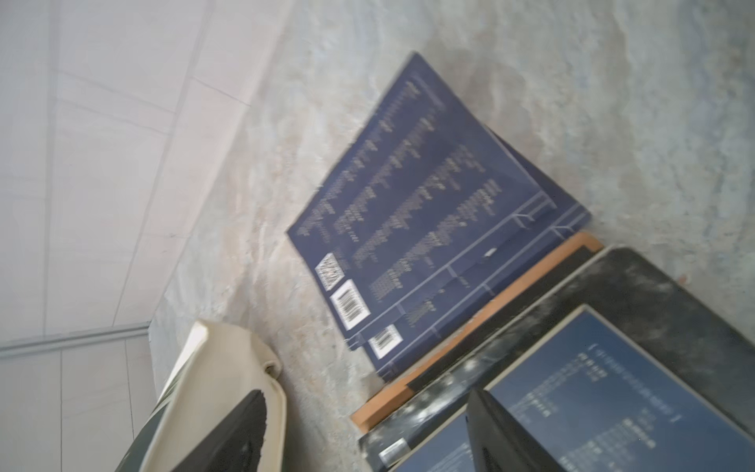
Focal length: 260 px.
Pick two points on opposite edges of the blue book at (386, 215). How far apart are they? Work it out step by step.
Physical size: about 19.6 cm
Edges: (315, 277), (486, 128)
Size in pixels = sqrt((486 - 315)^2 + (277 - 128)^2) = 227 px
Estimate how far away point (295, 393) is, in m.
0.317
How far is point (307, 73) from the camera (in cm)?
31.0
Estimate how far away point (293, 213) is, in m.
0.322
